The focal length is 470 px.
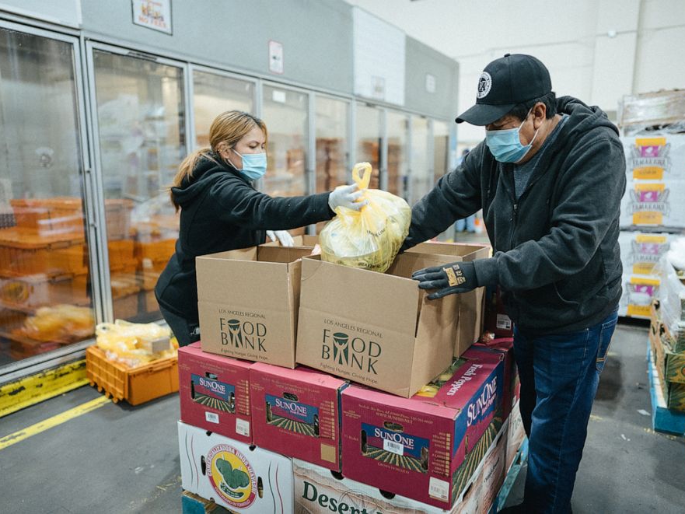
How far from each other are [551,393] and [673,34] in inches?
383

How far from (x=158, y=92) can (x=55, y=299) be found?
1.98 m

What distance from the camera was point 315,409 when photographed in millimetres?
1409

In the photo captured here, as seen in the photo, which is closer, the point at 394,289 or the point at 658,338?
the point at 394,289

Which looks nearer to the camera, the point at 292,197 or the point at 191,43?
the point at 292,197

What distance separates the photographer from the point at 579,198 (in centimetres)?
136

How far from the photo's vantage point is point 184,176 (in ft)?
6.11

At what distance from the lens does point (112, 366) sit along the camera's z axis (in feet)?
9.91

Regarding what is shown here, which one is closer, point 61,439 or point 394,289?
point 394,289

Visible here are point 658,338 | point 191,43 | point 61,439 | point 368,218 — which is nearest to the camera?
point 368,218

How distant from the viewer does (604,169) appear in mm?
1372

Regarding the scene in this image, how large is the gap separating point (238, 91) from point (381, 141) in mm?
2464

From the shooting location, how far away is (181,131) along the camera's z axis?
4079mm

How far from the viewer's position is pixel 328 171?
589 cm

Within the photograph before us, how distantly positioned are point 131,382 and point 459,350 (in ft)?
7.17

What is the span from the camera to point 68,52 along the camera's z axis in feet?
10.2

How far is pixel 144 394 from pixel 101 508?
38.8 inches

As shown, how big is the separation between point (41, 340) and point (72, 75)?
1.81m

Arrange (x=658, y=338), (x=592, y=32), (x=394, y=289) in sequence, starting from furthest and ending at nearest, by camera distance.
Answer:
1. (x=592, y=32)
2. (x=658, y=338)
3. (x=394, y=289)

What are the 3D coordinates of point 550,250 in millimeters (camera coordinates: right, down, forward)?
(592, -18, 1341)

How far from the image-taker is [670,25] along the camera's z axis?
27.8ft

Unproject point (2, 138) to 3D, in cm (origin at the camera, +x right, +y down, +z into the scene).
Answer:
(-228, -80, 320)

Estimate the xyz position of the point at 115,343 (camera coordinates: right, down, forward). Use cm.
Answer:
(-151, 57, 317)
